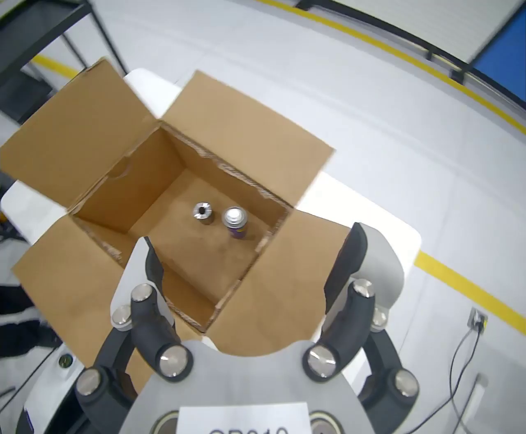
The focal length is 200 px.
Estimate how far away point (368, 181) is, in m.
1.197
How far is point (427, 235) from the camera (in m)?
1.100
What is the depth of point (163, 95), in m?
0.594
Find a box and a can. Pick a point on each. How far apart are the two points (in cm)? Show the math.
Box: at (128, 175), depth ≈ 38.4 cm
Can: at (234, 216), depth ≈ 37.7 cm
Gap across the image ≈ 22.4 cm
Depth gap = 38.4 - 37.7 = 0.7 cm
Total distance = sqrt(gap across the image^2 + depth gap^2) = sqrt(22.4^2 + 0.7^2) = 22.4 cm
